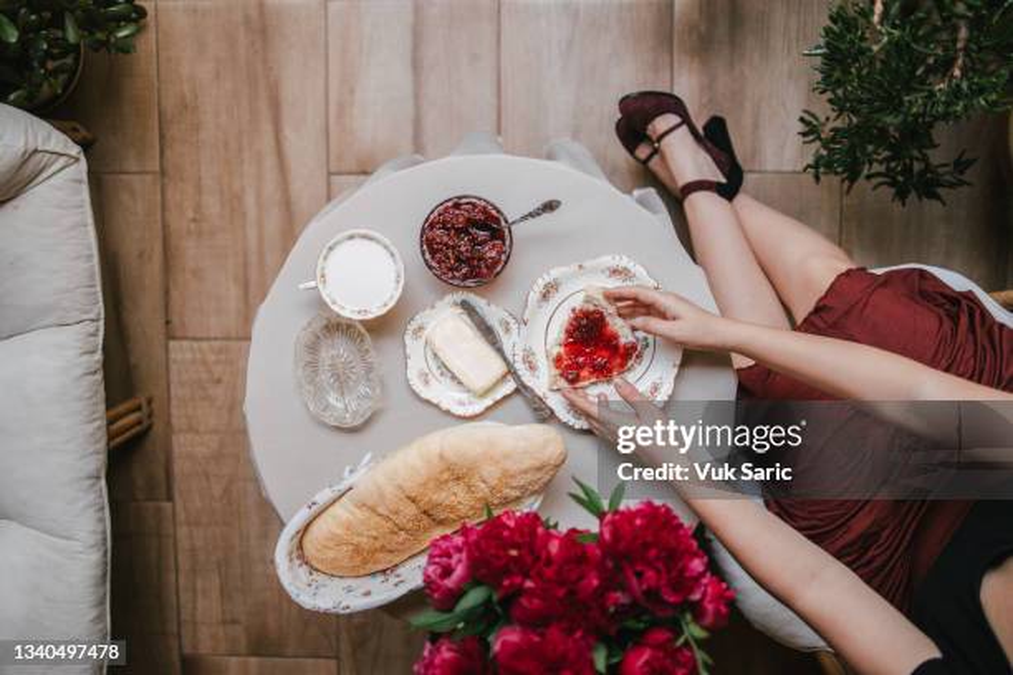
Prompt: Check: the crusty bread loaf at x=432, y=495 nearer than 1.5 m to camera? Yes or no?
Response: yes

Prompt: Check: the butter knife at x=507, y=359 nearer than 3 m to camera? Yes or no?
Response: yes

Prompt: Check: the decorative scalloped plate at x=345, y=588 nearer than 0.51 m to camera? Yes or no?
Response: no

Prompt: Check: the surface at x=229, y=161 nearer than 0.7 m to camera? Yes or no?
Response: no

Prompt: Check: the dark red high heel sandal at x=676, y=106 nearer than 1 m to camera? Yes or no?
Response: no

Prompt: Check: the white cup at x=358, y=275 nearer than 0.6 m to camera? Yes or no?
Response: no

